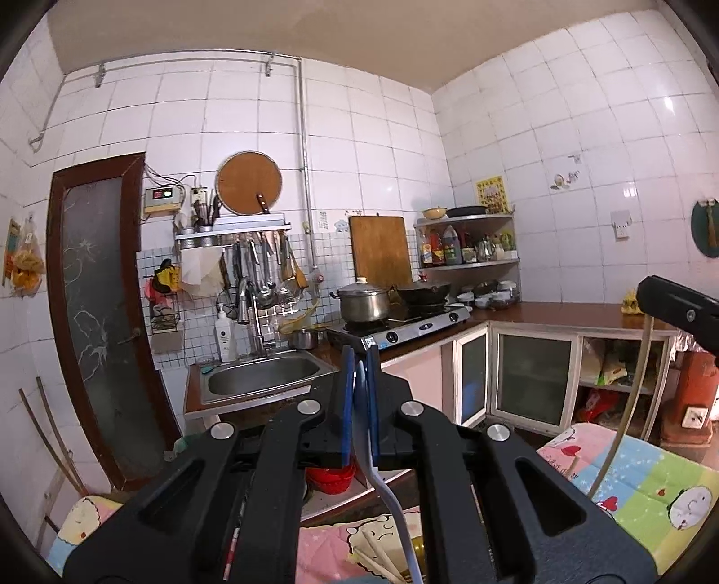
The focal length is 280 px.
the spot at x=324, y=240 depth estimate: 1.58 metres
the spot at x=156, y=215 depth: 1.09 metres
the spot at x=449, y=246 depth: 1.88 metres
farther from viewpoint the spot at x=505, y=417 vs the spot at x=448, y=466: the spot at x=505, y=417
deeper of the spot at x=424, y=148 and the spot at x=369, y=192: the spot at x=424, y=148
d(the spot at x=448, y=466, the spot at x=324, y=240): 1.57 metres
